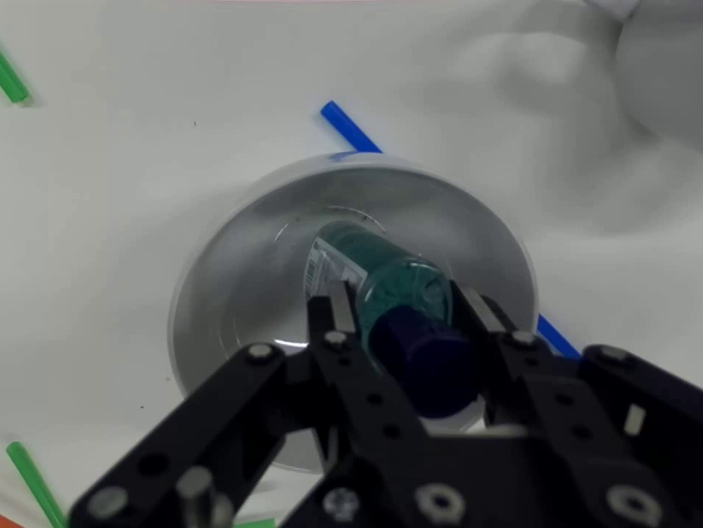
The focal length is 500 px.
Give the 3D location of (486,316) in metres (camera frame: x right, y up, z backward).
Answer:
(0.039, -0.015, -0.150)

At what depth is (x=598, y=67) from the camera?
0.261m

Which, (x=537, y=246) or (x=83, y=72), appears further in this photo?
(x=537, y=246)

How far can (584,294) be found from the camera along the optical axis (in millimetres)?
325

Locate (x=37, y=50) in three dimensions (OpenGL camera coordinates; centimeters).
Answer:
(-13.8, 9.4, -20.8)

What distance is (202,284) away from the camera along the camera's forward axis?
0.217m

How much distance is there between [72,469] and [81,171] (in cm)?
20.7

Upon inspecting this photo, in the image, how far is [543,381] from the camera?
0.353ft

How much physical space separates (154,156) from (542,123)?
197 mm

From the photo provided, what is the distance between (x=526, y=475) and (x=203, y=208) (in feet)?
0.680

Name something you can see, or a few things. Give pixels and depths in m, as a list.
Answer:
- blue straw (347,127): 0.247 m
- white bowl (225,286): 0.249 m
- bottle (361,250): 0.187 m

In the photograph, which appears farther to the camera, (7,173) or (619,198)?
(619,198)

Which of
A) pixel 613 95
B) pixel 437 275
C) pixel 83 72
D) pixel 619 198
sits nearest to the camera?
pixel 437 275

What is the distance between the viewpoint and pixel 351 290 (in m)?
0.173

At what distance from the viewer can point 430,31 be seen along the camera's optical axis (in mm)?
237

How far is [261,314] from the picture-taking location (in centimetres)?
27.5

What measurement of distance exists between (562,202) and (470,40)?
0.347 ft

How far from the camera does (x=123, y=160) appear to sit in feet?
0.774
